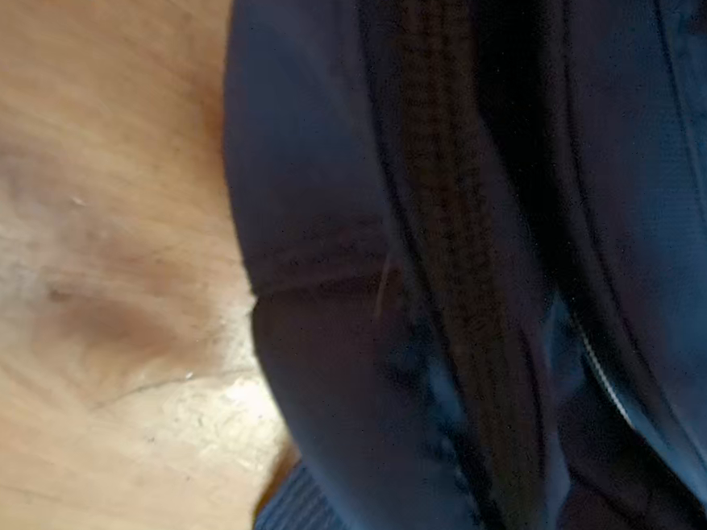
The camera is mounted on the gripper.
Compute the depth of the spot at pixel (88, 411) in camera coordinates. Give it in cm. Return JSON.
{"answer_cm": 13.1}
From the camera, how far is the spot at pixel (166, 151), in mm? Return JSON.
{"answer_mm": 115}
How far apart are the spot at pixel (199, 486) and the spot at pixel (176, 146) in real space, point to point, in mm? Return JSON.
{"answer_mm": 77}
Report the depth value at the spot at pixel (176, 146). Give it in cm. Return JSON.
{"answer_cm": 11.5}
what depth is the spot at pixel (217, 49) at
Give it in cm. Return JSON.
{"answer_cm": 11.0}
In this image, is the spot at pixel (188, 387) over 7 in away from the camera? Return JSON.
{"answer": false}
